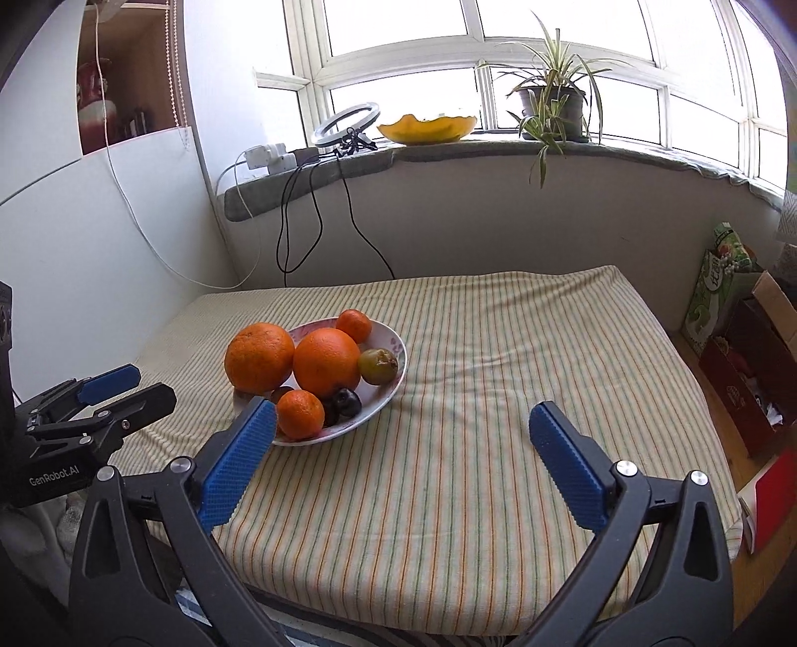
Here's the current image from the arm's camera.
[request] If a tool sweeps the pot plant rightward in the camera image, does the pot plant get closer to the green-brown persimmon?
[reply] no
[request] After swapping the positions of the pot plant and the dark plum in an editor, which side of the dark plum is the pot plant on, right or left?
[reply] left
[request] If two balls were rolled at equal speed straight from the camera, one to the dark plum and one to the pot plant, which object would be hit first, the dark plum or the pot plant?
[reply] the dark plum
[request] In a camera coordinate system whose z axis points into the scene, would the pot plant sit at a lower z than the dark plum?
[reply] no
